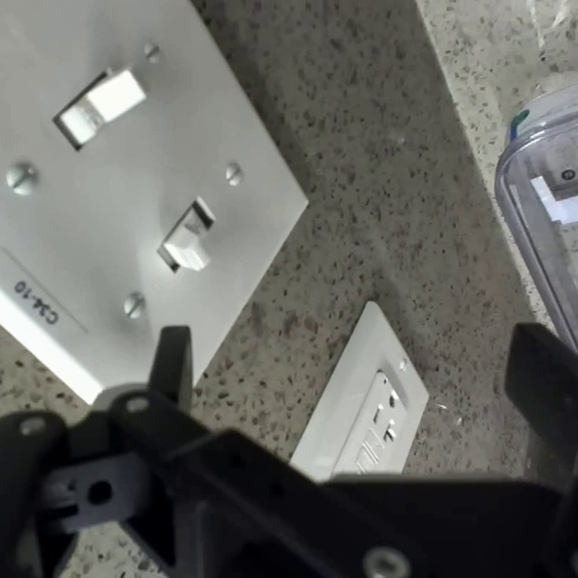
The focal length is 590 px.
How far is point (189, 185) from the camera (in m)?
0.184
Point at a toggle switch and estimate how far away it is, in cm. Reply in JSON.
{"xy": [114, 93], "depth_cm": 15.5}
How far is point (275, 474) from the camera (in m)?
0.088
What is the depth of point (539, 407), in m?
0.146
